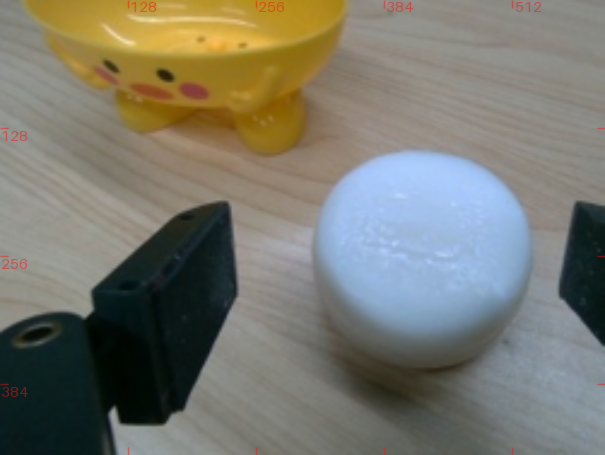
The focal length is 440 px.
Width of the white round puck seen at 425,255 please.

approximately 0.061m

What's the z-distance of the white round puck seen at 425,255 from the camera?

approximately 0.122m

